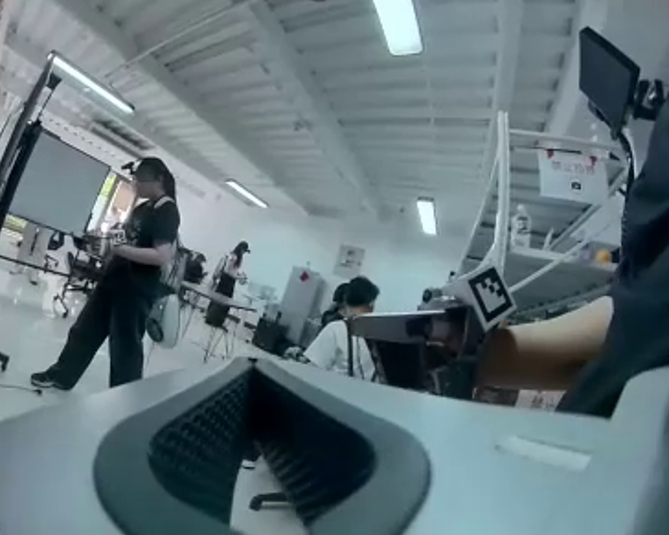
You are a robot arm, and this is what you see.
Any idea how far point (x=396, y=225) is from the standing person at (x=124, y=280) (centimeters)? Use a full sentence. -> From point (x=396, y=225) to the standing person at (x=124, y=280) it is 423 centimeters.
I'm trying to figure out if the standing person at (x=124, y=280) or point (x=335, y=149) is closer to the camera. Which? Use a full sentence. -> Of the standing person at (x=124, y=280) and point (x=335, y=149), the lower depth value goes to the standing person at (x=124, y=280).
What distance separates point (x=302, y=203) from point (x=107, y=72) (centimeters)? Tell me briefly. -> The distance of point (x=302, y=203) from point (x=107, y=72) is about 347 centimeters.
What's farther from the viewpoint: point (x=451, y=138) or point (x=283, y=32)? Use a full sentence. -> Between point (x=451, y=138) and point (x=283, y=32), the one lying at greater depth is point (x=451, y=138).
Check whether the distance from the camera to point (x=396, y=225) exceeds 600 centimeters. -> no
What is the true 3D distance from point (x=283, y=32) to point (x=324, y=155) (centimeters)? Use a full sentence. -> The vector from point (x=283, y=32) to point (x=324, y=155) has a length of 185 centimeters.
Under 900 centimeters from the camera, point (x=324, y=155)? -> yes
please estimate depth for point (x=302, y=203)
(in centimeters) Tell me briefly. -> The camera sees point (x=302, y=203) at a depth of 450 centimeters.
